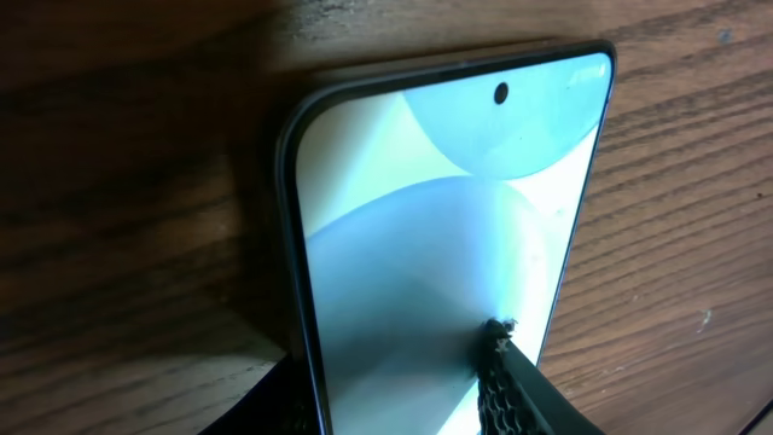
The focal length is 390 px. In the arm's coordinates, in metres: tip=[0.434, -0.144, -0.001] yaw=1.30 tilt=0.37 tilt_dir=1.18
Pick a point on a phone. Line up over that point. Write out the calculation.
Phone: pixel (436, 152)
Going straight down, the gripper lands at: (383, 356)
Offset right in the image ≈ 0.008 m
Offset up in the image ≈ 0.052 m
Image right, in the arm's axes = (cos(yaw), sin(yaw)) = (cos(1.30), sin(1.30)) = (0.267, 0.964)
Image up, in the arm's axes = (-sin(yaw), cos(yaw)) = (-0.964, 0.267)
Move = offset right * image right + offset up * image up = 0.008 * (0.267, 0.964) + 0.052 * (-0.964, 0.267) = (-0.048, 0.022) m
New position = tip + move = (0.434, -0.144) + (-0.048, 0.022) = (0.386, -0.122) m
Distance to move = sqrt((-0.048)^2 + 0.022^2) = 0.053 m
Lined up to begin with (within 0.02 m)? 0.053 >= 0.02, so no
